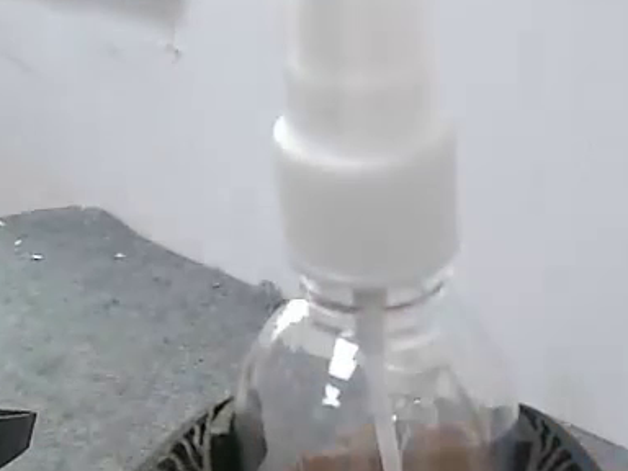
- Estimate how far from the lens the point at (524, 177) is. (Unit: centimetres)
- 48.1 centimetres
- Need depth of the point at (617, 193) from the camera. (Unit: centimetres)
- 44.3 centimetres
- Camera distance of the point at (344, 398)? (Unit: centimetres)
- 10.6 centimetres
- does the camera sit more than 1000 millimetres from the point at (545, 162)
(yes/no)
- no
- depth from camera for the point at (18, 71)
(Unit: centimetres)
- 81.4 centimetres
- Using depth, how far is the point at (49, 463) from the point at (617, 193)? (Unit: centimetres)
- 36.3 centimetres
